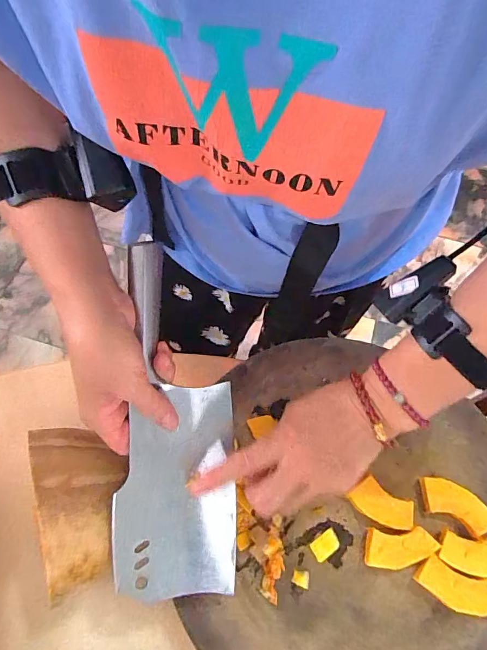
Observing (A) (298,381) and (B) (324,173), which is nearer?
(B) (324,173)

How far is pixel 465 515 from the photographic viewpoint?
0.39 m

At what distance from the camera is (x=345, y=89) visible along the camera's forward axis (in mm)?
179

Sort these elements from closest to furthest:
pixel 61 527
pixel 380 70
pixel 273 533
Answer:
pixel 380 70 < pixel 61 527 < pixel 273 533

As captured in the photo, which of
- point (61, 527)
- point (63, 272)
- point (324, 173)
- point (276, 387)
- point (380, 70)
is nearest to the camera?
point (380, 70)

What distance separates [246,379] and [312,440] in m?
0.15

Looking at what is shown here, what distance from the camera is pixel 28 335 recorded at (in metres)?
1.31

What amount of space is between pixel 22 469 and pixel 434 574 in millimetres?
440

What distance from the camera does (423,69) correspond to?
6.44 inches

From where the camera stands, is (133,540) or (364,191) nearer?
(364,191)

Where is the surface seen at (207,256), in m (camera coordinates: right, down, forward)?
(-0.038, -0.074, 0.434)

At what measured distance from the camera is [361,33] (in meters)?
0.16

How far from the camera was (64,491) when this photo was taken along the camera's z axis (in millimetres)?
333

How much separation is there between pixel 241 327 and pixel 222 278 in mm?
153

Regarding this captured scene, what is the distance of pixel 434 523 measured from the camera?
15.77 inches

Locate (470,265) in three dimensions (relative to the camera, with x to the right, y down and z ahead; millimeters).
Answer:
(789, -208, 1395)

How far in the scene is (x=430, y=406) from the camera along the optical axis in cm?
32.3

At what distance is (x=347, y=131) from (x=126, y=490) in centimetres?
30.7

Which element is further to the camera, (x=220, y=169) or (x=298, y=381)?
(x=298, y=381)

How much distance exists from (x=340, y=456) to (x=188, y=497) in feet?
0.44

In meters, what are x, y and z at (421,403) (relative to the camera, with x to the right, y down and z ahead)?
(0.143, 0.062, 0.328)

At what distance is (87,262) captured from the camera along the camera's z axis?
0.30 m

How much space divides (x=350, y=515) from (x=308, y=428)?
0.464 ft
